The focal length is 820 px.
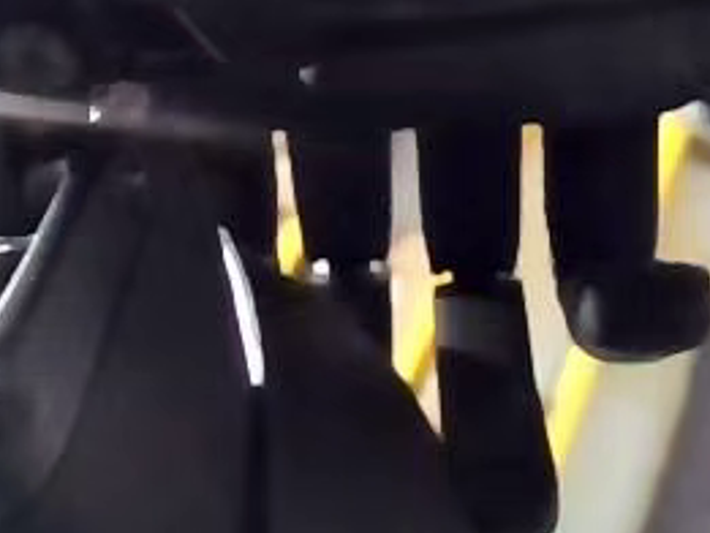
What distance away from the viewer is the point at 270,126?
2.99 inches

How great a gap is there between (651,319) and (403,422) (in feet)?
0.191

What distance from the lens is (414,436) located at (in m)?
0.089

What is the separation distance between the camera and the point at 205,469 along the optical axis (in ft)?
0.229

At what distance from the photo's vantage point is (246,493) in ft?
0.246

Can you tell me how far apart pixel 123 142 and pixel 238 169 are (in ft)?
0.106

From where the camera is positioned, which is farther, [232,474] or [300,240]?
[300,240]

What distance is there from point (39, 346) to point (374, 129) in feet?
0.126

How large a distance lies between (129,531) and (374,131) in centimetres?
4.2

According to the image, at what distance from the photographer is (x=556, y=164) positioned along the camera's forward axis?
12.3 cm

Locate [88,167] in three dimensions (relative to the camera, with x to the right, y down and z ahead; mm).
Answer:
(-21, -8, 63)

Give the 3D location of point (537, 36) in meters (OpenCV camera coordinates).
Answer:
(0.015, -0.019, 0.067)

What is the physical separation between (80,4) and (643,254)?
3.81 inches

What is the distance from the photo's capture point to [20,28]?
2.37 inches

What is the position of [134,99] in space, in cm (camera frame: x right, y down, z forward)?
(-1.8, -1.4, 6.7)

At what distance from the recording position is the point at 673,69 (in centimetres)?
7.1

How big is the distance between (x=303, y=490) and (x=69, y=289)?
3.2 centimetres

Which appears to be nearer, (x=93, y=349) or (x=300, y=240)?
(x=93, y=349)

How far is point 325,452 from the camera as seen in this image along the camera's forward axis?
3.22 inches

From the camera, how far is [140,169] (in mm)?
66
